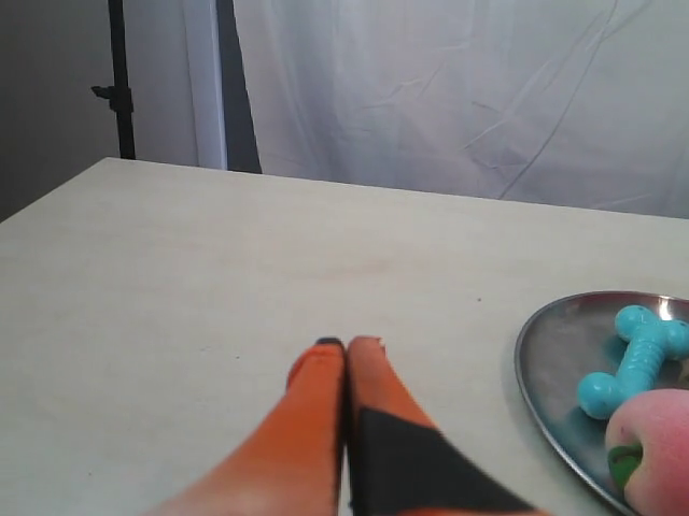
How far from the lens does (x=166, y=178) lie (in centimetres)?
68.9

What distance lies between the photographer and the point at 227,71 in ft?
3.18

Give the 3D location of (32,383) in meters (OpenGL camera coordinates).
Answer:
(-0.213, -0.103, -0.368)

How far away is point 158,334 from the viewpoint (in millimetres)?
420

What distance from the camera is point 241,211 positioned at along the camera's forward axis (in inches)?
24.31

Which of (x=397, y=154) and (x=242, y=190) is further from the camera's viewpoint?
(x=397, y=154)

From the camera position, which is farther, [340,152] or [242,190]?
[340,152]

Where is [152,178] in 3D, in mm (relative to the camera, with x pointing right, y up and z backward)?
(-245, 71, -686)

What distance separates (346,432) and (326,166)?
793mm

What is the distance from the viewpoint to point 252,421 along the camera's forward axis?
0.35 m

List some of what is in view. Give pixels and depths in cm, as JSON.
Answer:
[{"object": "plate", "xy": [560, 344], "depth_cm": 43.4}]

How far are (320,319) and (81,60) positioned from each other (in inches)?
32.43

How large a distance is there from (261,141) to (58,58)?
44.6 cm

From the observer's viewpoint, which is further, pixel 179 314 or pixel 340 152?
pixel 340 152

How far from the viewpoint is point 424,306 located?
47.4 centimetres

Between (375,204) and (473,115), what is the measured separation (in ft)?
0.80

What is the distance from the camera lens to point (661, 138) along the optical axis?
763 millimetres

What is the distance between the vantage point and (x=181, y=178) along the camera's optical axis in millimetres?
692
